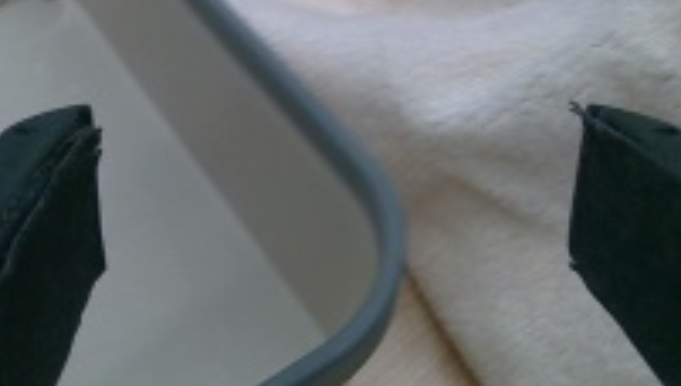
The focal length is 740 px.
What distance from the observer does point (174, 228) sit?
26.8cm

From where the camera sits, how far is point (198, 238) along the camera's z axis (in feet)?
0.87

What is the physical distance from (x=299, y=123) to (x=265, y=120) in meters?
0.02

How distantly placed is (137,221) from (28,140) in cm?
18.7

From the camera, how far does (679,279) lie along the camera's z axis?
3.35 inches

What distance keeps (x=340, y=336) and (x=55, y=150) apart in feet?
0.27

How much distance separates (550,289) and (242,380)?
0.10 meters

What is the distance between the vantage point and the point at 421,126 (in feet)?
0.74

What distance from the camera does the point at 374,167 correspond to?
17.7 centimetres

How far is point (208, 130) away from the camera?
10.16 inches

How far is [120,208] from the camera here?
27.1cm

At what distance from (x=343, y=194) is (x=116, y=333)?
10.4 cm

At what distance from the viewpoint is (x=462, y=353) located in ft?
0.80

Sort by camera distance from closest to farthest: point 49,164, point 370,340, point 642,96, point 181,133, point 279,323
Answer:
point 49,164 → point 370,340 → point 642,96 → point 279,323 → point 181,133

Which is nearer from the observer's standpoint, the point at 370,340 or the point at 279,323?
the point at 370,340

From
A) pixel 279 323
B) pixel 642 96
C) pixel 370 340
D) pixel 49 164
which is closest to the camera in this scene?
pixel 49 164

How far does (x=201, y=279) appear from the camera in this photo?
0.842 feet

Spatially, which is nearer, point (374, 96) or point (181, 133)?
point (374, 96)

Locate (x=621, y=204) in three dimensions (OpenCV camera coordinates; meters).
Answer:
(0.034, 0.001, 0.094)

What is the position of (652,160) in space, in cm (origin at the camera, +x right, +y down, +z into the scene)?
(3.5, -0.4, 8.8)

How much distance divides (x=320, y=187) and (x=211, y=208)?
3.26 inches

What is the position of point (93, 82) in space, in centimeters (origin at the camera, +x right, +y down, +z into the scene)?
(-10.7, -4.7, 30.6)

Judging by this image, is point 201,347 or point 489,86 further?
point 201,347
